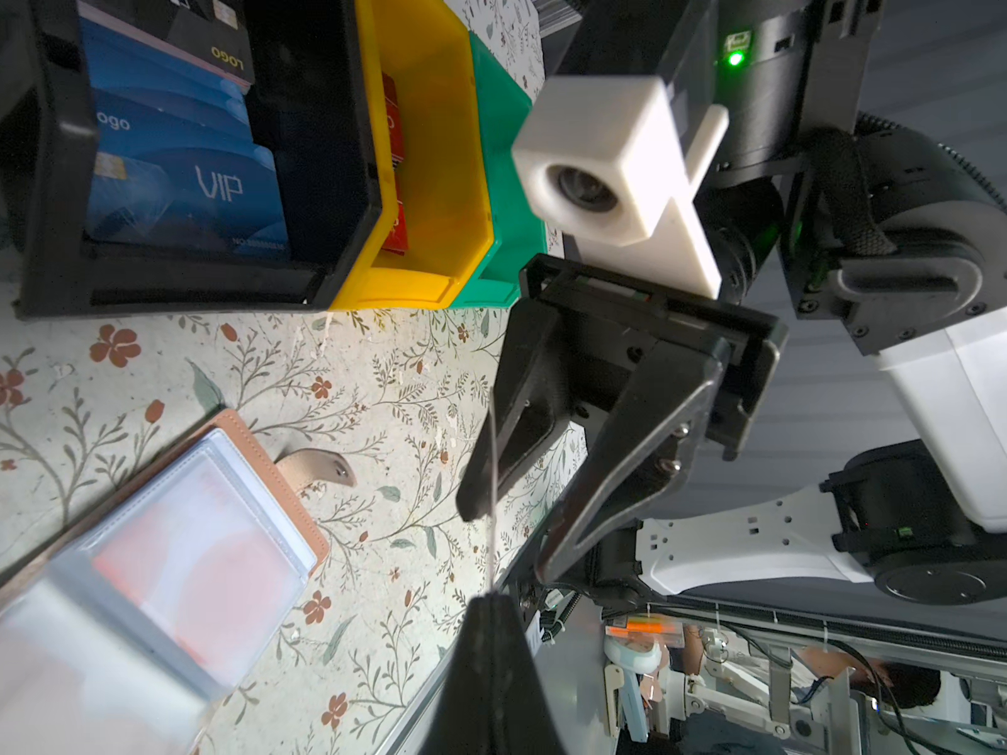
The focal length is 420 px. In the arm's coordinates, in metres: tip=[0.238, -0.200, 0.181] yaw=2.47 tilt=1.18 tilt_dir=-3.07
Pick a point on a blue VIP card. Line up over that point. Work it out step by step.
Blue VIP card: at (133, 72)
Spot straight below the gripper: (133, 560)
Offset right in the picture ≈ -0.032 m
Offset up in the picture ≈ 0.180 m
Picture right, in the arm's axes = (cos(yaw), sin(yaw)) = (cos(2.47), sin(2.47)) = (-0.783, 0.622)
Picture up, in the arm's axes = (-sin(yaw), cos(yaw)) = (-0.622, -0.783)
Move = offset right · picture right + offset up · picture up = -0.032 · (-0.783, 0.622) + 0.180 · (-0.622, -0.783) = (-0.087, -0.161) m
Target = tip + move = (0.238, -0.200) + (-0.087, -0.161) = (0.151, -0.361) m
Length of the move = √((-0.087)² + (-0.161)²) = 0.183 m
Lined up before moving (within 0.02 m)? 0.183 ≥ 0.02, so no
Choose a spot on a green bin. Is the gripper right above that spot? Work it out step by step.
Green bin: at (494, 289)
Spot straight below the gripper: (133, 560)
Offset right in the picture ≈ 0.242 m
Offset up in the picture ≈ 0.189 m
Picture right, in the arm's axes = (cos(yaw), sin(yaw)) = (cos(2.47), sin(2.47)) = (-0.783, 0.622)
Picture up, in the arm's axes = (-sin(yaw), cos(yaw)) = (-0.622, -0.783)
Move = offset right · picture right + offset up · picture up = 0.242 · (-0.783, 0.622) + 0.189 · (-0.622, -0.783) = (-0.307, 0.003) m
Target = tip + move = (0.238, -0.200) + (-0.307, 0.003) = (-0.069, -0.197) m
Length of the move = √((-0.307)² + 0.003²) = 0.307 m
Lined up (within 0.02 m)? 0.307 ≥ 0.02, so no
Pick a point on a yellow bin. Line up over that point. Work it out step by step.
Yellow bin: at (414, 38)
Spot straight below the gripper: (133, 560)
Offset right in the picture ≈ 0.093 m
Offset up in the picture ≈ 0.300 m
Picture right, in the arm's axes = (cos(yaw), sin(yaw)) = (cos(2.47), sin(2.47)) = (-0.783, 0.622)
Picture up, in the arm's axes = (-sin(yaw), cos(yaw)) = (-0.622, -0.783)
Move = offset right · picture right + offset up · picture up = 0.093 · (-0.783, 0.622) + 0.300 · (-0.622, -0.783) = (-0.259, -0.177) m
Target = tip + move = (0.238, -0.200) + (-0.259, -0.177) = (-0.021, -0.377) m
Length of the move = √((-0.259)² + (-0.177)²) = 0.314 m
Lined up before moving (within 0.02 m)? 0.314 ≥ 0.02, so no
